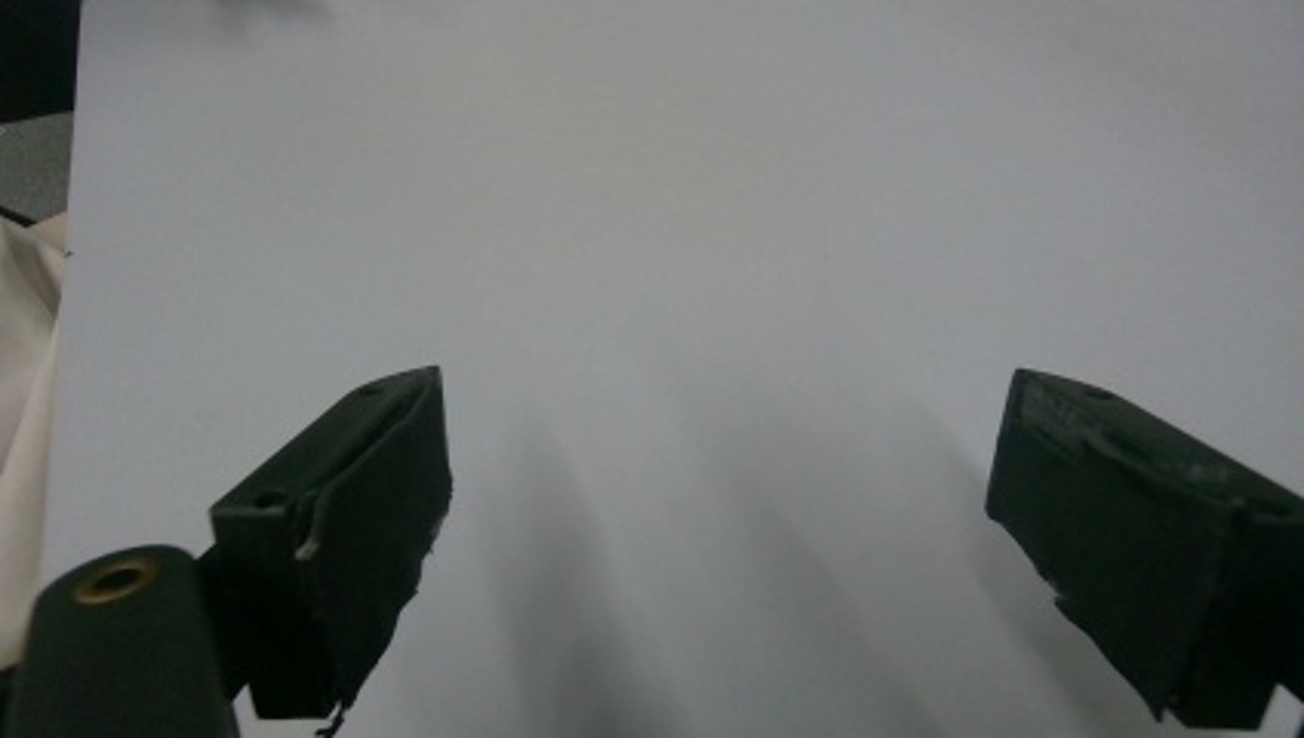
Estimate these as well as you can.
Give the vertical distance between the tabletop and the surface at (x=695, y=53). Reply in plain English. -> The surface at (x=695, y=53) is 0.000 m above the tabletop.
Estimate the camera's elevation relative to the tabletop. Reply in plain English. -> The lens's height over the tabletop is 0.129 m.
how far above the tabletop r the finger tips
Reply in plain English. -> To bring its tips level with the tabletop, the hand must descend 0.037 m.
